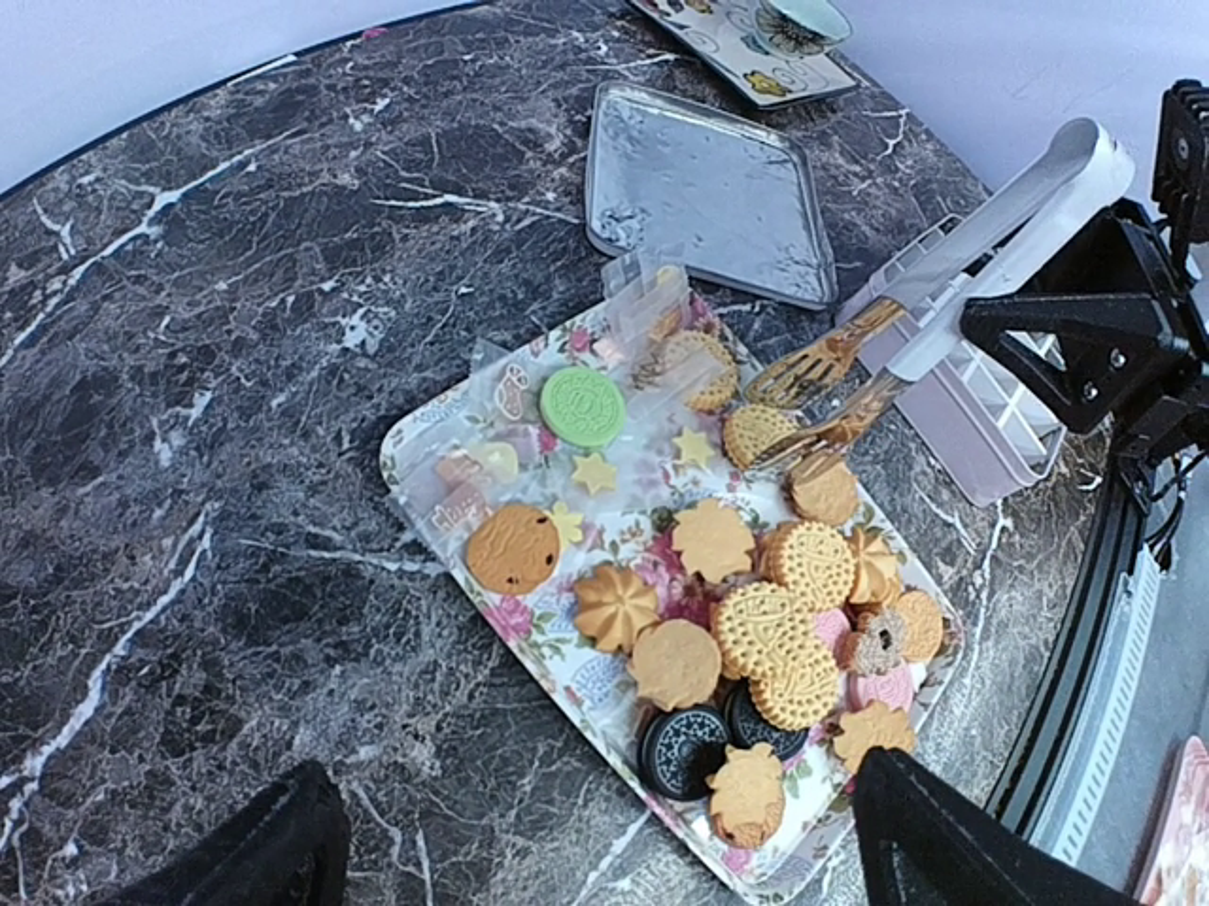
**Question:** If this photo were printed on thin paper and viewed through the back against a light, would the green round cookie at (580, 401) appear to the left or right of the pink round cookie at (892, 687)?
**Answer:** Right.

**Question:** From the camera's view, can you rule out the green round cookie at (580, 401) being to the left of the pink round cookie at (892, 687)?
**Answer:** No.

